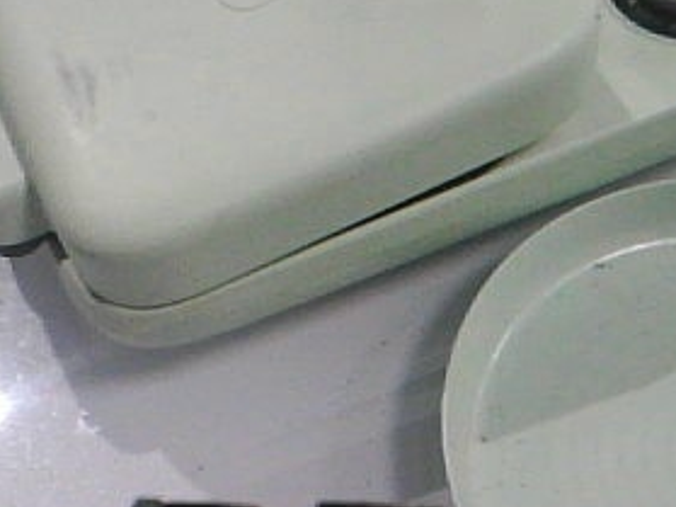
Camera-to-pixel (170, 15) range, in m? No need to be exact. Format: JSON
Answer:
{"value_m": 0.34}
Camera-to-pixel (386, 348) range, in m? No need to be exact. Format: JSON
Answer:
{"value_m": 0.40}
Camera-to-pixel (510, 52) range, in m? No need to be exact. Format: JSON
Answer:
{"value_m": 0.33}
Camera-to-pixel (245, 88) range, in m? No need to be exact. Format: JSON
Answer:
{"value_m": 0.33}
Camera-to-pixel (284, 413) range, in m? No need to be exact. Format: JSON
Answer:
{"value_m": 0.38}
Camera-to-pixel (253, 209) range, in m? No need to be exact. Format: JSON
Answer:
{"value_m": 0.32}
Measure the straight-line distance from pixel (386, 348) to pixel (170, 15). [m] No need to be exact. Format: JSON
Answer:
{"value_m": 0.13}
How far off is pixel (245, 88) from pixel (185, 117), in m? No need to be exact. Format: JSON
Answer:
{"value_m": 0.02}
